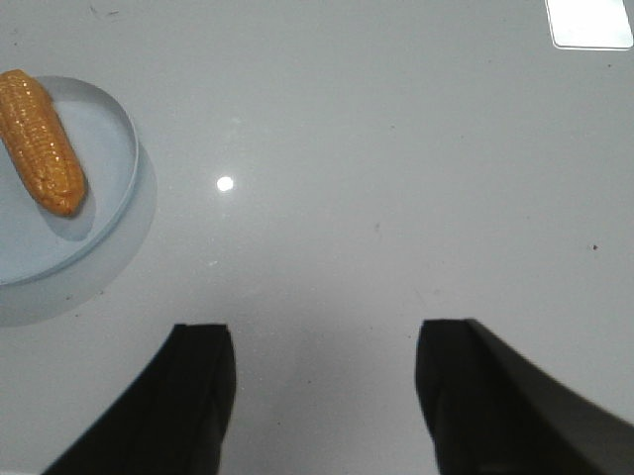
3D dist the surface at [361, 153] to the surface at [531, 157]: 0.131 meters
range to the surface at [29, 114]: 0.362 meters
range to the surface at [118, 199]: 0.375 meters
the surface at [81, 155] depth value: 0.394 meters
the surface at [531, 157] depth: 0.379 meters
